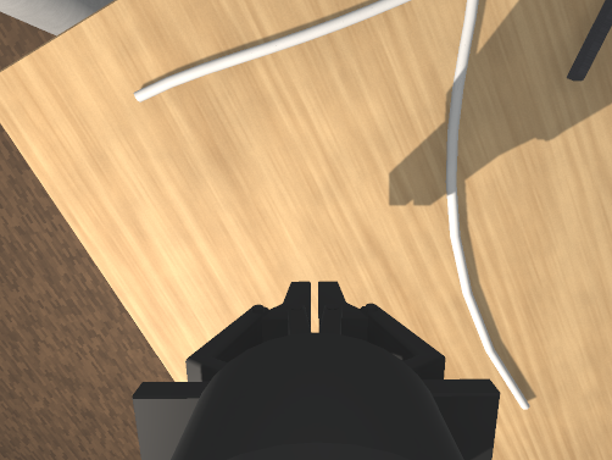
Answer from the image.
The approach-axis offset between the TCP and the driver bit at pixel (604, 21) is 3 cm.
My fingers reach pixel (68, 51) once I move 14 cm to the left, 12 cm up and 4 cm forward.
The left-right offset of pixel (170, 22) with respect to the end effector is 8 cm to the left.
